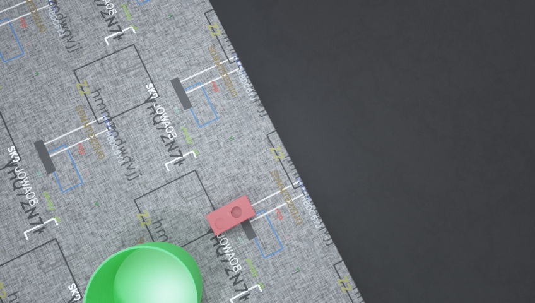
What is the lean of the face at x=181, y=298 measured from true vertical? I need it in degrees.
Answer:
90
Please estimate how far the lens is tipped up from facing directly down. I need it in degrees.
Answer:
9
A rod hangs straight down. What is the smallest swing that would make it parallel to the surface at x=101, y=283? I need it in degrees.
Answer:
2
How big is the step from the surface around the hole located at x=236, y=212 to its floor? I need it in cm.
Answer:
1.0
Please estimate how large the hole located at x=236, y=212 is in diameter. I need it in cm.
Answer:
2.1
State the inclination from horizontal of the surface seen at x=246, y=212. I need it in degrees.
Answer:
0
